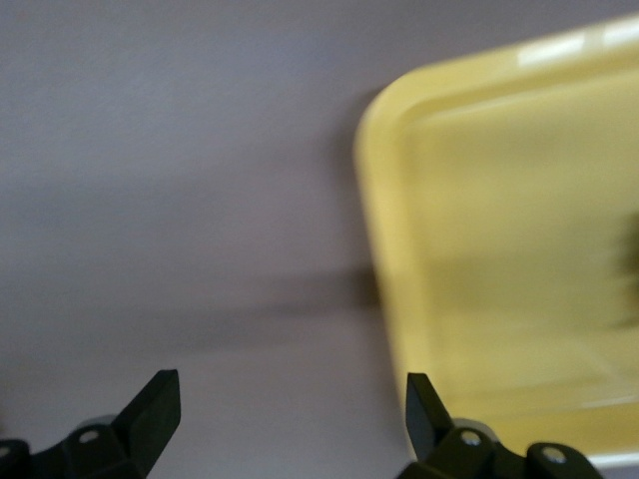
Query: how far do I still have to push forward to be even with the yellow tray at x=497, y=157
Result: Roughly 2.6 in.
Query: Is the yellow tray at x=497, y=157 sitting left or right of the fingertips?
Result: Right.
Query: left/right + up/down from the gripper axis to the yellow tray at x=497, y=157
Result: Right 4.4 in; up 4.0 in.
